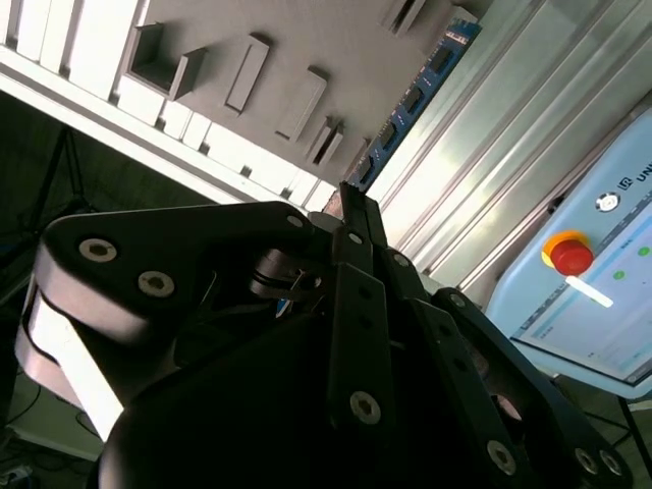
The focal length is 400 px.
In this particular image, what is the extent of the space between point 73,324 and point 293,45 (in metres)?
0.270

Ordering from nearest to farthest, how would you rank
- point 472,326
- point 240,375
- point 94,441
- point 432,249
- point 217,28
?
point 240,375, point 472,326, point 217,28, point 432,249, point 94,441

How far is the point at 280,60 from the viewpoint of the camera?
0.967 ft

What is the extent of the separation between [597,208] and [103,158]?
4.104 ft

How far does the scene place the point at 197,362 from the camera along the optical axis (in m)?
0.068

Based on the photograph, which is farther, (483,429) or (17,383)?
(17,383)

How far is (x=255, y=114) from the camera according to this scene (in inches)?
12.44

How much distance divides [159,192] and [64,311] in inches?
49.84

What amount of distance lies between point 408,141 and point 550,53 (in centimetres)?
11.7

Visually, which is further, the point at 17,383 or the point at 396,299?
the point at 17,383

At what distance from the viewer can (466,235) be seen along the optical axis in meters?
0.373

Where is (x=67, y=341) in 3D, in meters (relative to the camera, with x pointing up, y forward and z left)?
(-0.018, 0.072, 0.047)

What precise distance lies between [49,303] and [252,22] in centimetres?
26.7

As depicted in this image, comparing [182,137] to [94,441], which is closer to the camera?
[182,137]

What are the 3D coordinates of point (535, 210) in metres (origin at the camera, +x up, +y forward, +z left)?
(0.028, 0.357, -0.187)

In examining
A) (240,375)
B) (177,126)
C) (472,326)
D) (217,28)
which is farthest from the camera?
(177,126)

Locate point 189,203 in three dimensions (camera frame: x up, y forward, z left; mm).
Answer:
(122, 1258, 421)

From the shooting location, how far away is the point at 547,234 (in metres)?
0.332

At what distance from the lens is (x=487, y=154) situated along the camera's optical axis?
0.332 meters

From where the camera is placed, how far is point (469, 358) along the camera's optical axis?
90 millimetres

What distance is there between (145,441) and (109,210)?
4.592 ft

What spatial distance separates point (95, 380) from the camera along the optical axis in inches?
2.66

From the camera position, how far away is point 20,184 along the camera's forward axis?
1249mm
